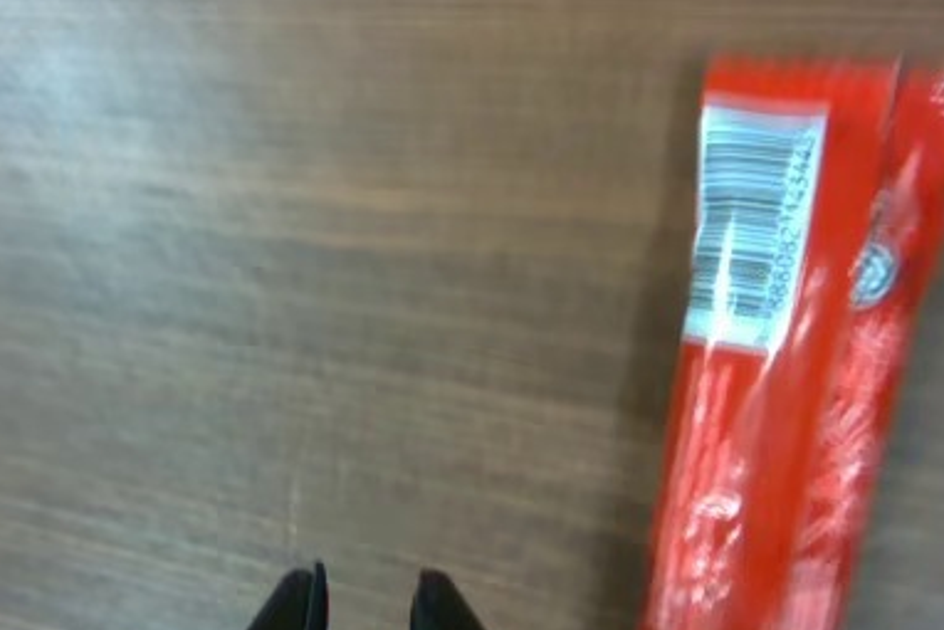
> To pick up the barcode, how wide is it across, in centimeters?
1.3
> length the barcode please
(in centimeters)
3.1
